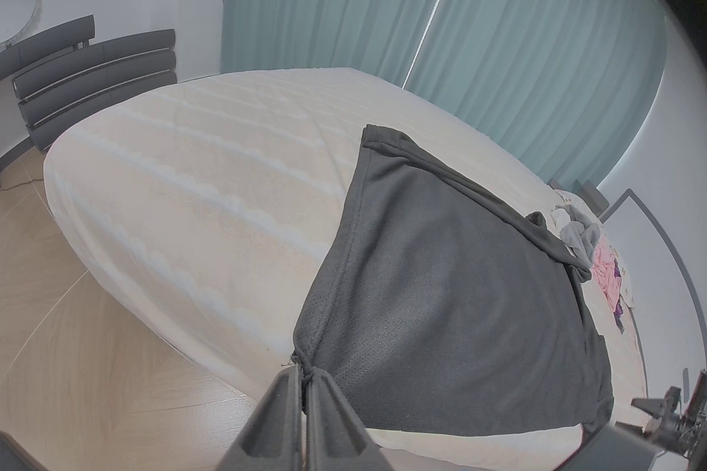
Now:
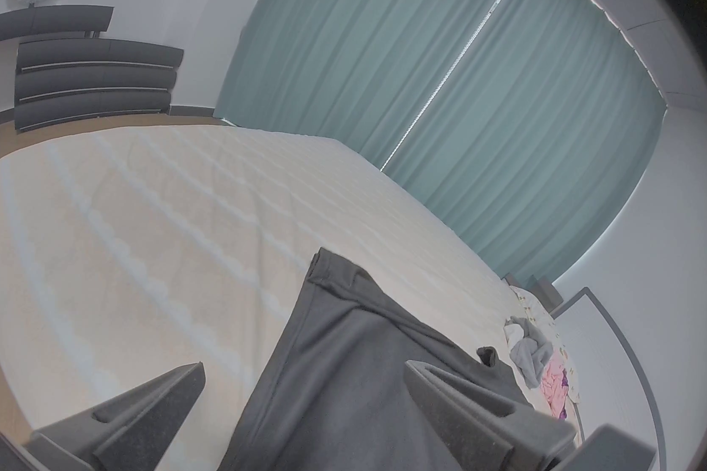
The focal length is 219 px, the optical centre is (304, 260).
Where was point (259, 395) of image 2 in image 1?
[351, 202]
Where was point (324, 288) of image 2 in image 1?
[377, 150]
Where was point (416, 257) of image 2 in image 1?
[451, 145]
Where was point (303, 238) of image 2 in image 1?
[349, 126]
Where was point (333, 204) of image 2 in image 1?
[365, 108]
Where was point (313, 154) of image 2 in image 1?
[333, 79]
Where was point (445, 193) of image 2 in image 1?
[472, 101]
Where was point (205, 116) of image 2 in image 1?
hidden
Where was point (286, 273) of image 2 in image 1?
[344, 143]
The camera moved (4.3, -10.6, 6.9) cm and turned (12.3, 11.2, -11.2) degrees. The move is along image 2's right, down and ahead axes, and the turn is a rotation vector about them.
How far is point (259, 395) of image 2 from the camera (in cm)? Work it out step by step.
Same point in image 1: (351, 202)
Lens distortion: too large to triangulate
Depth by eye ~ 14.8 cm
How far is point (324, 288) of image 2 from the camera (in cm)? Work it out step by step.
Same point in image 1: (377, 150)
Lens distortion: too large to triangulate
Depth by eye ~ 25.6 cm
